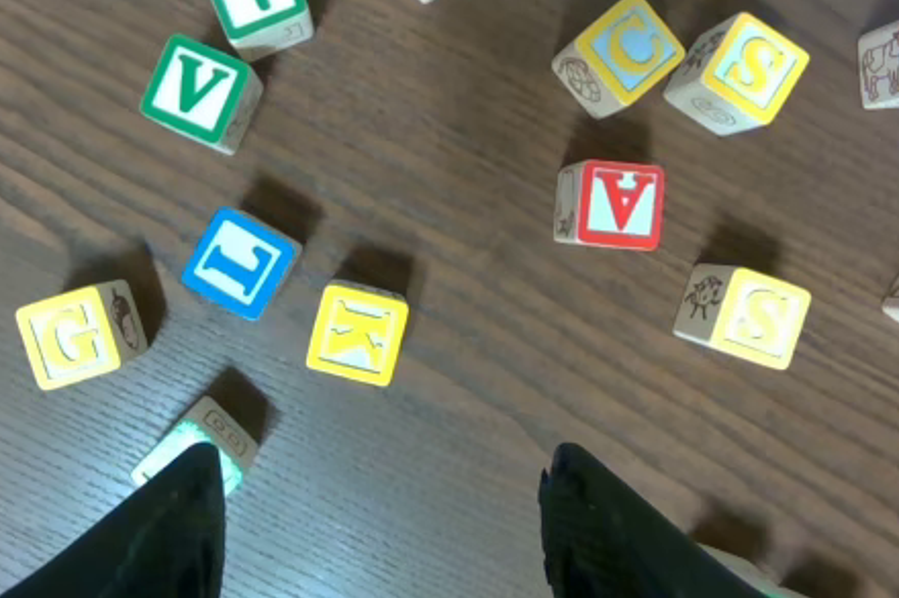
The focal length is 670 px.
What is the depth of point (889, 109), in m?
0.262
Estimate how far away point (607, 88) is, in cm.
23.1
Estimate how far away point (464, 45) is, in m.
0.258
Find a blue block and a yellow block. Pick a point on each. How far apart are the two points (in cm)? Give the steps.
Blue block: at (244, 256), depth ≈ 22.7 cm
Yellow block: at (362, 317), depth ≈ 22.8 cm
Difference across the image ≈ 4.6 cm
Depth difference = 22.8 − 22.7 = 0.1 cm
Distance = √(difference across the image² + depth difference²) = √(4.6² + 0.1²) = 4.6 cm
